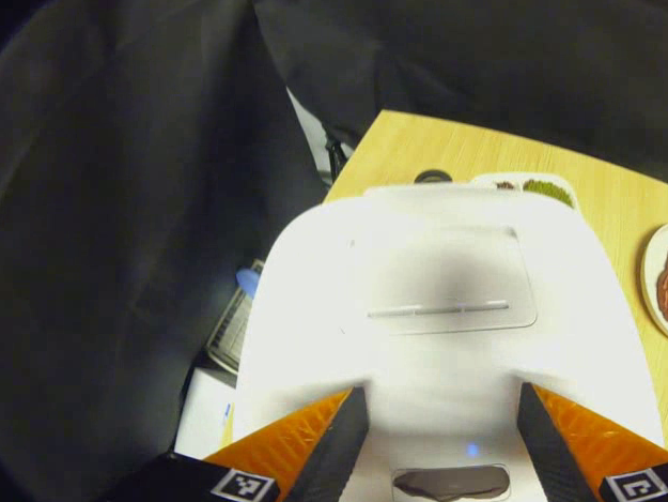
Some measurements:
Depth estimate for the rice cooker at (440, 321), please.
a. 7.3 inches b. 3.9 inches
a

For the log: distance between the surface at (304, 32) and the rice cooker at (440, 321)?
a. 28.7 inches b. 18.6 inches
a

How far are the surface at (386, 59) and the surface at (312, 234) from each other?
a. 22.6 inches b. 14.2 inches
a

Which one's further back, the surface at (210, 361) or the surface at (312, 234)?
a. the surface at (312, 234) b. the surface at (210, 361)
b

Find the distance between the surface at (304, 32) and the camera.
a. 23.8 inches b. 14.8 inches
a

Say the depth of the surface at (281, 57).
a. 56.0 inches b. 117.2 inches c. 26.8 inches
c

Need depth of the surface at (386, 59) from the camera.
a. 52.2 inches b. 23.9 inches c. 113.7 inches
b

i need the depth for the surface at (186, 379)
a. 54.9 inches b. 33.0 inches c. 91.3 inches d. 151.8 inches
b

